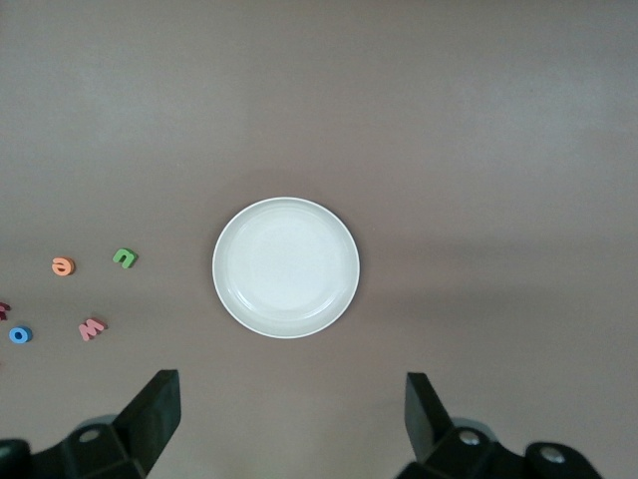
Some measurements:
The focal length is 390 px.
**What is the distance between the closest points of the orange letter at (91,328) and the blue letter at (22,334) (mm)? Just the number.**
66

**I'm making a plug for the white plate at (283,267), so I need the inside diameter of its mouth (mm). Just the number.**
187

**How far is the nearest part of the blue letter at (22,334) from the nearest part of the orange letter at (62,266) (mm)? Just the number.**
98

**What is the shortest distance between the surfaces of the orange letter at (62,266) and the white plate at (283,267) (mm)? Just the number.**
194

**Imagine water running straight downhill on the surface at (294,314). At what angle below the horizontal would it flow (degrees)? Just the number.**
14

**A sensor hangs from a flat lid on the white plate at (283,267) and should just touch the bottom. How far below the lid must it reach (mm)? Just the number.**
18

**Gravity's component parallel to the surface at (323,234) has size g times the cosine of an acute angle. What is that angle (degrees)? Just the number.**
71

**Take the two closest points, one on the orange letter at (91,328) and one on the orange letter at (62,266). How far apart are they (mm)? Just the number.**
68

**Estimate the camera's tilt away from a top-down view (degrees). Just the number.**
11

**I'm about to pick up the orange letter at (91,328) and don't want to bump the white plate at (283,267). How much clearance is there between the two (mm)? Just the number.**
175

